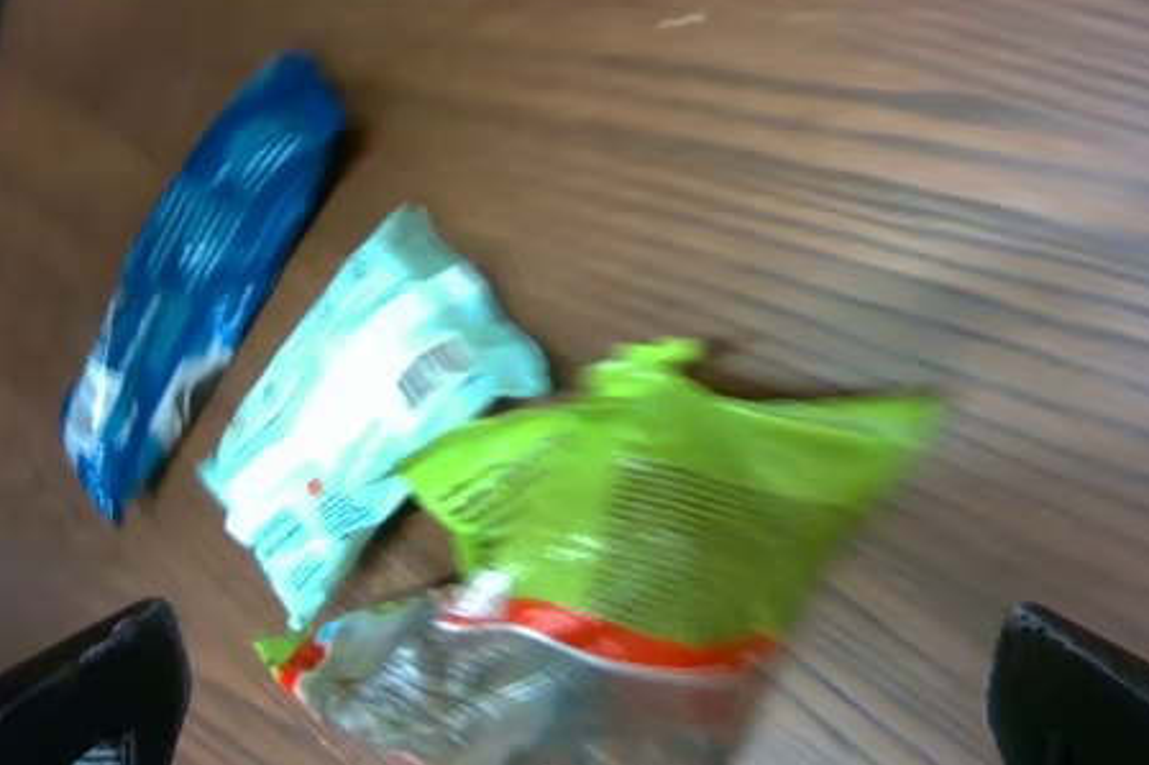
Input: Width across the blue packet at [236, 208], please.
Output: About 5 centimetres, judging by the image.
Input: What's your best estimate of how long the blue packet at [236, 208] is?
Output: Estimated 18 centimetres.
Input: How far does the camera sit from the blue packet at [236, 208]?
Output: The depth is 28 centimetres.
